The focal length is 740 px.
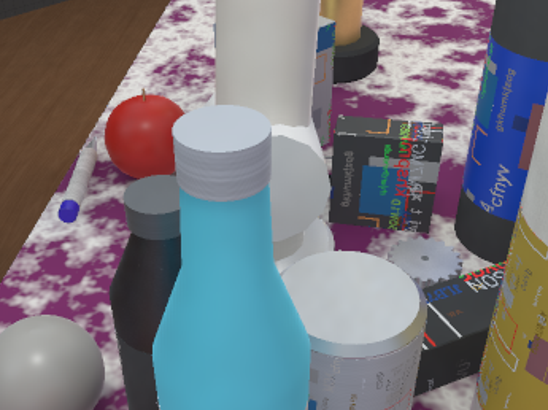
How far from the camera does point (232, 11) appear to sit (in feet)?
1.298

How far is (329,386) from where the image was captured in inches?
12.91

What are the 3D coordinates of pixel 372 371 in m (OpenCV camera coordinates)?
(0.043, 0.073, 0.322)

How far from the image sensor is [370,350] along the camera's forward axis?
0.317m

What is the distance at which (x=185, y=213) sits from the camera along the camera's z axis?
232mm

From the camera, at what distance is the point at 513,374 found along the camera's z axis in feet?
1.119

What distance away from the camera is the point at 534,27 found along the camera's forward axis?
17.53 inches

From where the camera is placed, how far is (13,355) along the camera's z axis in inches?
14.70

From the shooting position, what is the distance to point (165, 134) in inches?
23.35
